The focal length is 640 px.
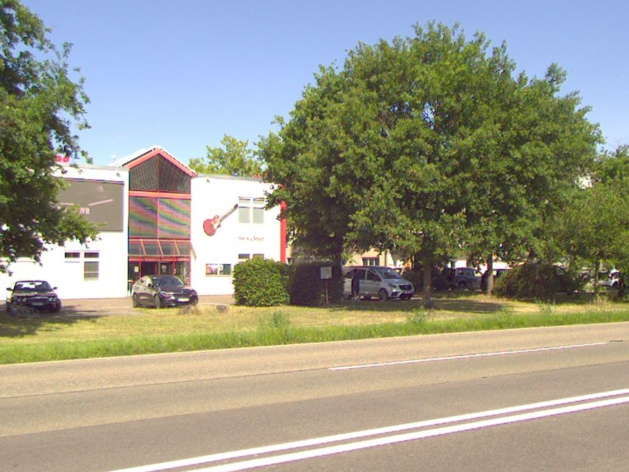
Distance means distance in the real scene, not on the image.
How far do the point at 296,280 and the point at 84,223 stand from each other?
422 inches

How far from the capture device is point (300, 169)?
24.5 metres

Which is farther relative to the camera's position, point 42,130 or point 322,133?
point 322,133

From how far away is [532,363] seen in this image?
8920 mm

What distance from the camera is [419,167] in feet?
71.4

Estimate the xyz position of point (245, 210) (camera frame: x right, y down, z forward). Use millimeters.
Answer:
(-4768, -1703, 43348)

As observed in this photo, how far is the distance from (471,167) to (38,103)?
13.9 m

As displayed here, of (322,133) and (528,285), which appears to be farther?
(528,285)

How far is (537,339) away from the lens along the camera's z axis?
1177 centimetres

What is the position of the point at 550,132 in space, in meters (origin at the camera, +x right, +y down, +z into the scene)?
(8.32, -3.53, 23.09)

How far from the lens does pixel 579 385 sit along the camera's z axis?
24.1 ft

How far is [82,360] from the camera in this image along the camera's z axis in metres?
9.35

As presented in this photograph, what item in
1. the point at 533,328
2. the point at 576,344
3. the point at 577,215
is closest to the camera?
the point at 576,344

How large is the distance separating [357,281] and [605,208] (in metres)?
13.0

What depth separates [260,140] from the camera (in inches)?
1204

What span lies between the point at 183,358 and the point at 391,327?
18.6ft

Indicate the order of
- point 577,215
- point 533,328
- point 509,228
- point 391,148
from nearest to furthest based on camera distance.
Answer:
point 533,328 → point 509,228 → point 391,148 → point 577,215

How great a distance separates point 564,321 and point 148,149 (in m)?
30.5

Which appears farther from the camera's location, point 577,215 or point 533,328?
point 577,215

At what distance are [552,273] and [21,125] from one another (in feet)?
94.4

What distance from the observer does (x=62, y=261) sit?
3649 cm

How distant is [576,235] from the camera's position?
31.0 m

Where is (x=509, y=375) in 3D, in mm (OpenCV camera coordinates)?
(2335, 1612, 7752)
